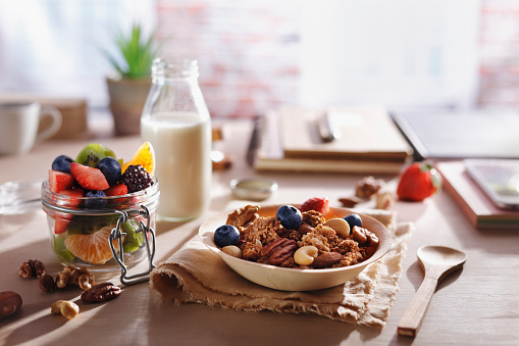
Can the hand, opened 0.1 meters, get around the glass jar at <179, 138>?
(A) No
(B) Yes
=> (B)
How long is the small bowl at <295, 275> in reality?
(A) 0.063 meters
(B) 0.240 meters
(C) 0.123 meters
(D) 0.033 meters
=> (C)
